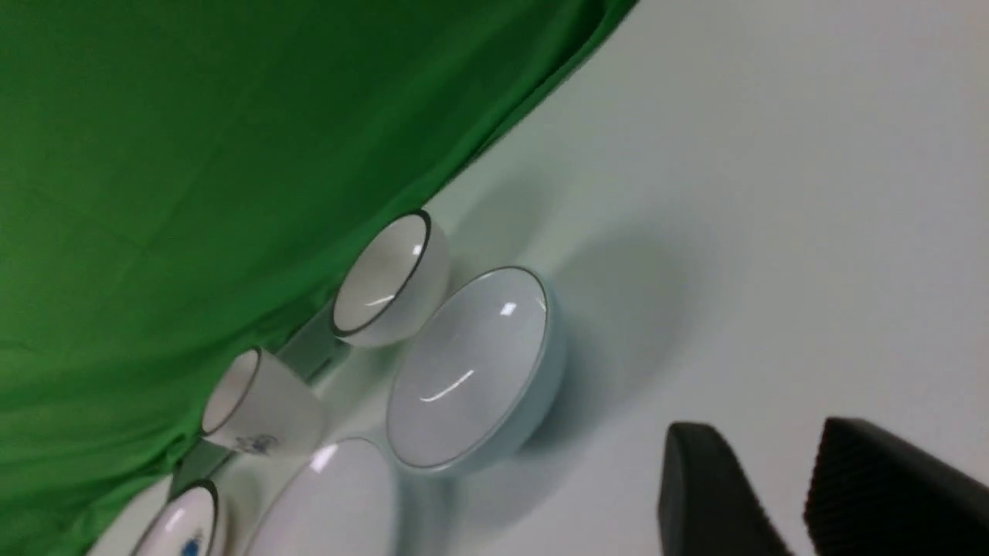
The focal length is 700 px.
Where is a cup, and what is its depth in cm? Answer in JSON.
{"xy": [263, 414], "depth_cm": 51.3}
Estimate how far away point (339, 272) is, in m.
0.702
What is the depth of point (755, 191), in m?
0.362
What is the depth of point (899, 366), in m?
0.255
